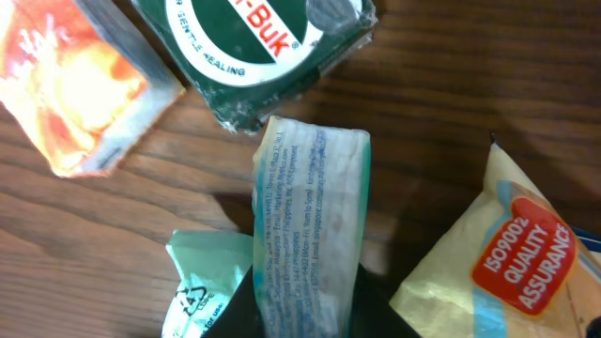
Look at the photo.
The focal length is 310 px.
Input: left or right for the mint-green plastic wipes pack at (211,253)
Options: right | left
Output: left
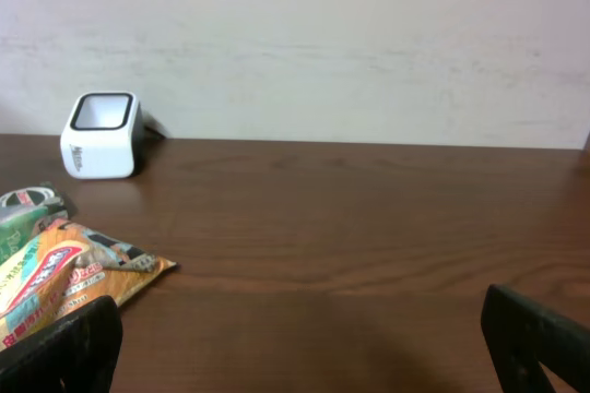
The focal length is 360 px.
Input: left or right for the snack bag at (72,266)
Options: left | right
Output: left
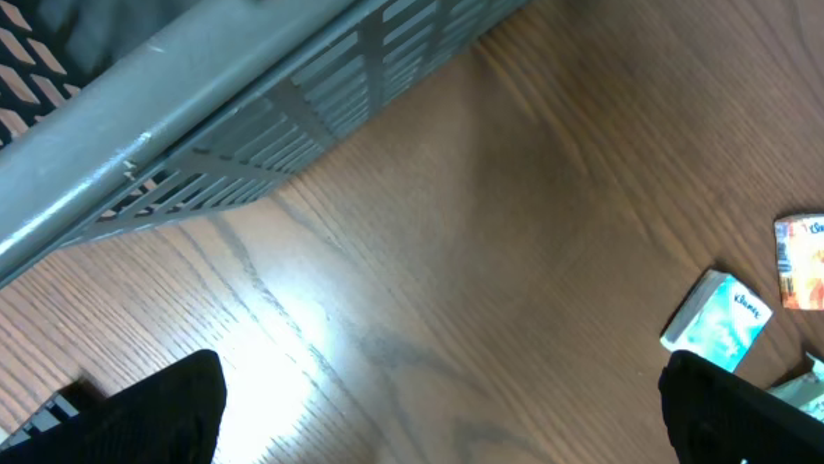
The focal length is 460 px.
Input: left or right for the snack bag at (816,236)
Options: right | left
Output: right
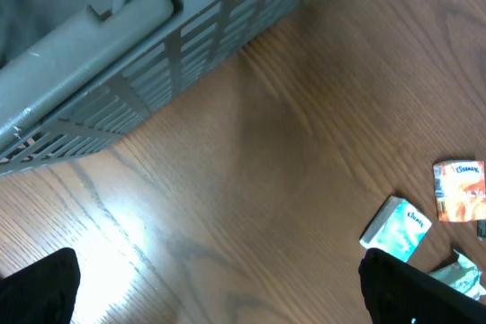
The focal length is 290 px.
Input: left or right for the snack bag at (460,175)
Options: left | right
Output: right
